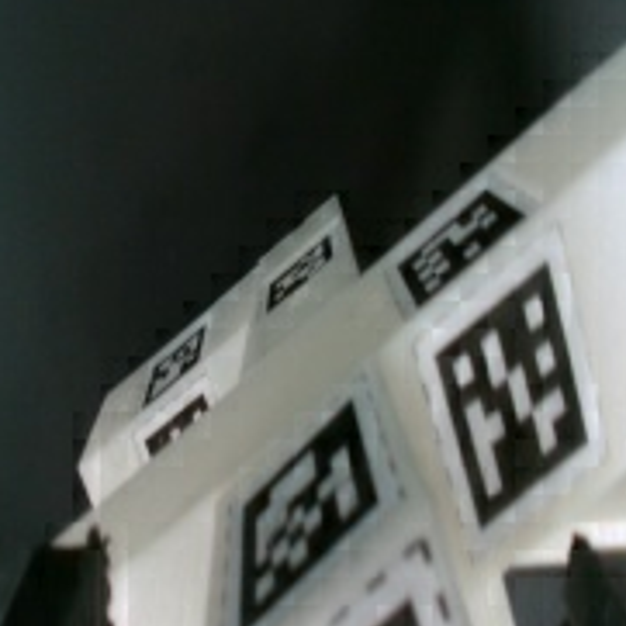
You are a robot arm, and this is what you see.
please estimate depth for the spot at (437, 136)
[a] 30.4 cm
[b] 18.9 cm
[b]
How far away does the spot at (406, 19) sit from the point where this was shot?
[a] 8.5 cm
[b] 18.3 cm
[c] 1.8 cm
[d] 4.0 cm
[b]
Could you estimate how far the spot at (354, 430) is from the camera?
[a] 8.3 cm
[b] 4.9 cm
[a]
